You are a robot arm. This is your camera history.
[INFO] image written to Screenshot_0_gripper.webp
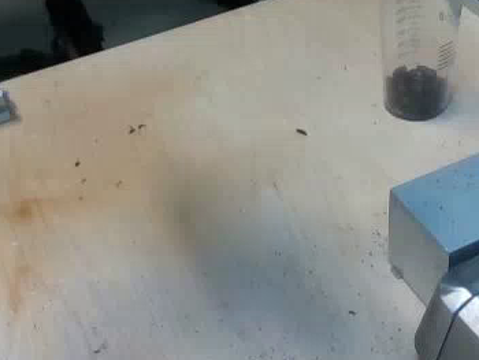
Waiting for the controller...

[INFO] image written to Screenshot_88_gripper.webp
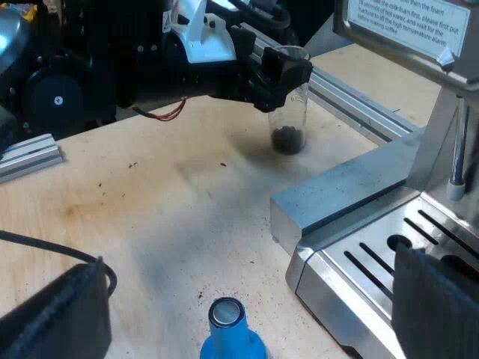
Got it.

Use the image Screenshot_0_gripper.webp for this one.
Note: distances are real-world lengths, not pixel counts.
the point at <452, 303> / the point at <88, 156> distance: 27.0 cm
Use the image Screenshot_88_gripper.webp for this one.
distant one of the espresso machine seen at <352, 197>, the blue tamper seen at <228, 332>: The espresso machine
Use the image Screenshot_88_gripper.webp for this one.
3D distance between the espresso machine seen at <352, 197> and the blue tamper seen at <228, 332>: 17.4 cm
